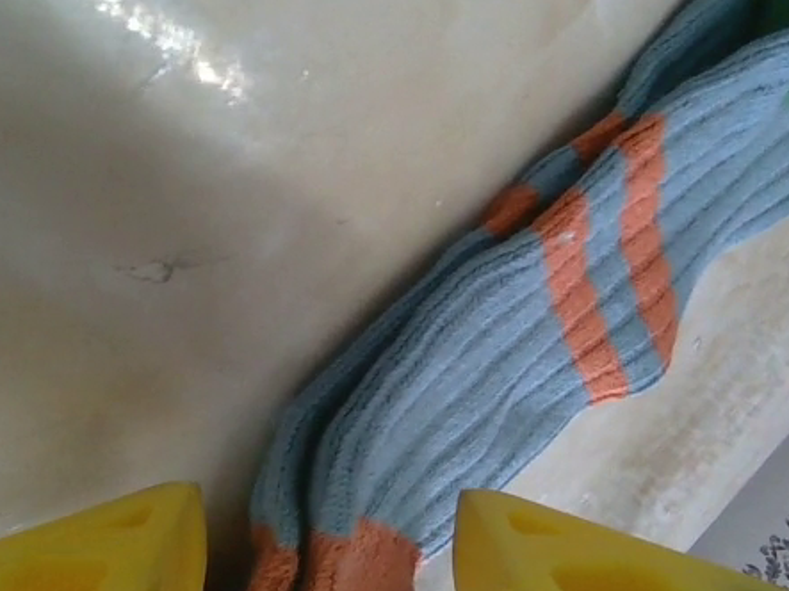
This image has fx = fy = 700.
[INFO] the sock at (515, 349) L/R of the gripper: right
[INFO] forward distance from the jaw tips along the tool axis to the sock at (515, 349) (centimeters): 4.5
